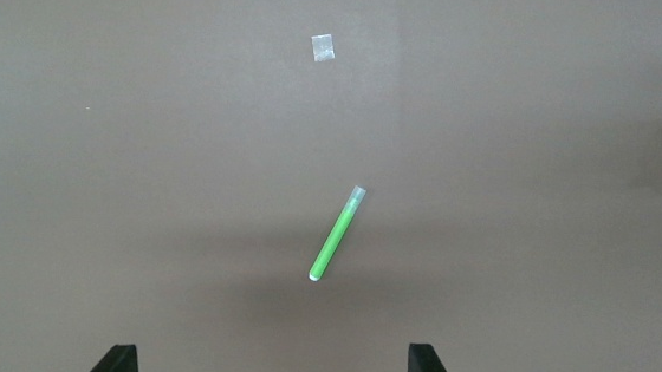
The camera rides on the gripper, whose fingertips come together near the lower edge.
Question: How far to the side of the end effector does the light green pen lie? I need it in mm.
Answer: 65 right

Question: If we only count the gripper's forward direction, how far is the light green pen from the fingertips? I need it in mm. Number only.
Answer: 401

